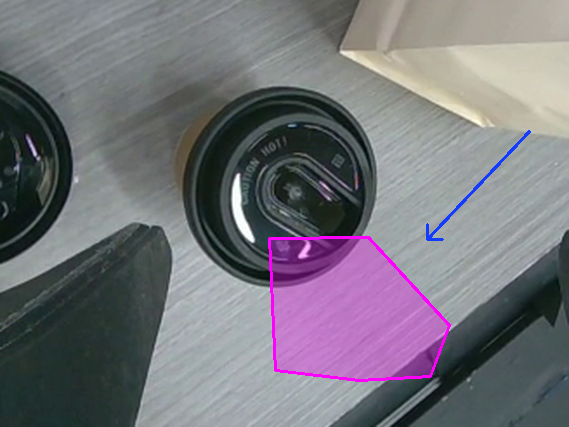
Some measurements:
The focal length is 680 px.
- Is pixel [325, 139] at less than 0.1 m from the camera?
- No
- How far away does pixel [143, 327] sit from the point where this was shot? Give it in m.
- 0.140 m
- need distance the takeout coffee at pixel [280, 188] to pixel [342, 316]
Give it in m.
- 0.168 m
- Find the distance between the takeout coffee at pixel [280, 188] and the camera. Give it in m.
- 0.292 m
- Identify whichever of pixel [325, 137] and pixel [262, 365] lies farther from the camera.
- Pixel [262, 365]
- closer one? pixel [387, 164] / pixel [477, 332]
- Pixel [387, 164]
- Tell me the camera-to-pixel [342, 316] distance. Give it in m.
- 0.437 m
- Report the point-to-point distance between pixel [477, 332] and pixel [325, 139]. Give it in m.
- 0.265 m
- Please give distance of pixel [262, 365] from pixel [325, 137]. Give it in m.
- 0.181 m
